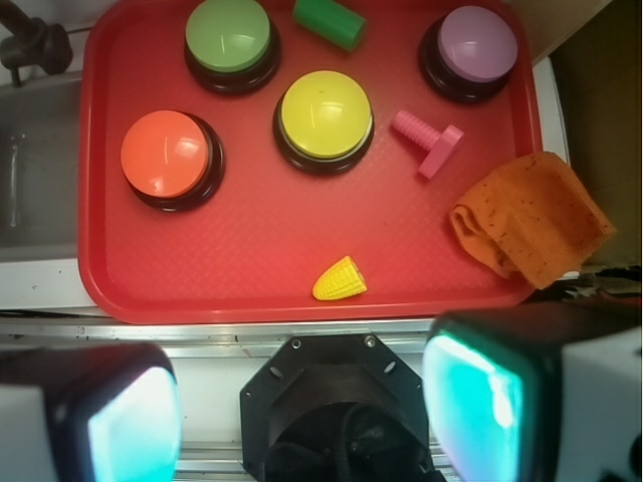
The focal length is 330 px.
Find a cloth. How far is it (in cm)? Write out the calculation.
Location: (530, 217)
Edge pixels: (478, 261), (582, 186)
Size in pixels = sqrt((582 - 478)**2 + (261 - 186)**2) = 128 px
True size ~ 10.0 cm
Depth = focal length * true size / size in pixels = 330 * 10.0 / 128 = 25.8 cm
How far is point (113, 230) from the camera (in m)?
0.293
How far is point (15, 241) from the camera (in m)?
0.304
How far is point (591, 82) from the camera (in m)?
0.267
